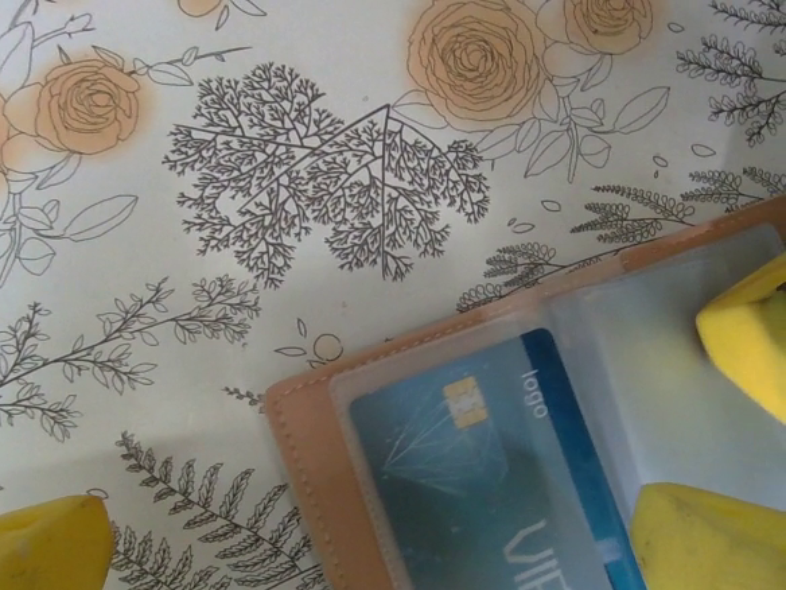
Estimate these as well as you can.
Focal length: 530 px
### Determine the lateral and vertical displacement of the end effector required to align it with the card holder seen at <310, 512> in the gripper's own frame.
Left by 1.4 cm, down by 2.9 cm

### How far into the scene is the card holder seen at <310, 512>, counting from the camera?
13.2 cm

